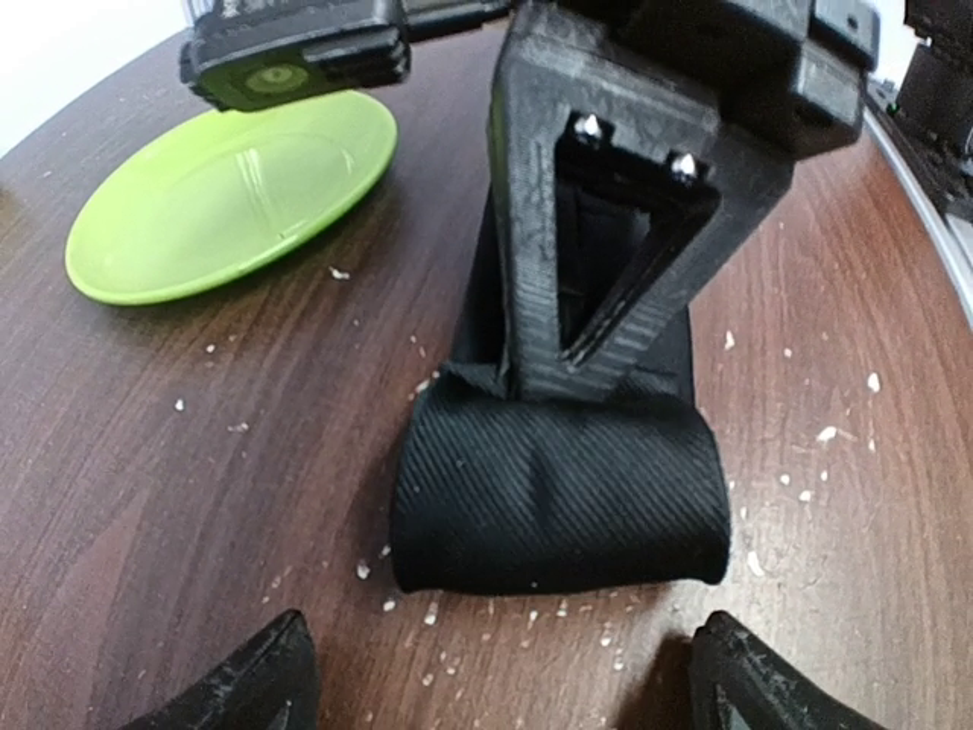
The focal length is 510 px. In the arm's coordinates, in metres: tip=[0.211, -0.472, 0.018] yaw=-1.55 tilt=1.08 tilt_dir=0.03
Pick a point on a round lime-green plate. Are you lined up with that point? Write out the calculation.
Round lime-green plate: pixel (231, 189)
Where the gripper would land, going straight down: (505, 649)
Error right in the picture ≈ -0.121 m
Error up in the picture ≈ 0.169 m
Picture right, in the arm's axes = (cos(yaw), sin(yaw)) = (cos(-1.55), sin(-1.55)) = (0.021, -1.000)
Picture up, in the arm's axes = (-sin(yaw), cos(yaw)) = (1.000, 0.021)
Move = error right * picture right + error up * picture up = -0.121 * (0.021, -1.000) + 0.169 * (1.000, 0.021) = (0.166, 0.125) m
Goal = tip + move = (0.211, -0.472) + (0.166, 0.125) = (0.377, -0.347) m
Length of the move = sqrt(0.166^2 + 0.125^2) = 0.208 m
Lined up (within 0.02 m)? 0.208 >= 0.02, so no
